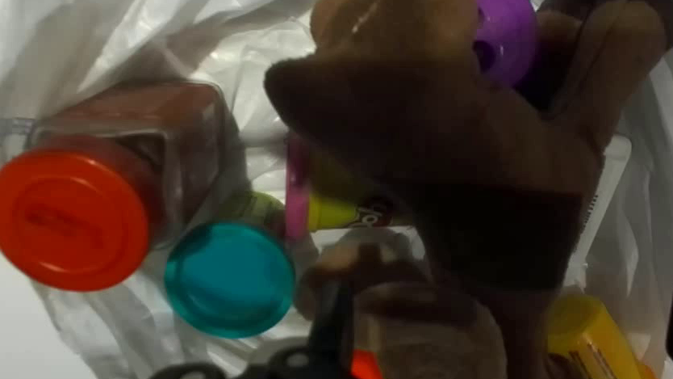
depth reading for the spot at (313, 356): 117 millimeters.
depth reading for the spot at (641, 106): 213 millimeters.
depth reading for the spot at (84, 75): 207 millimeters.
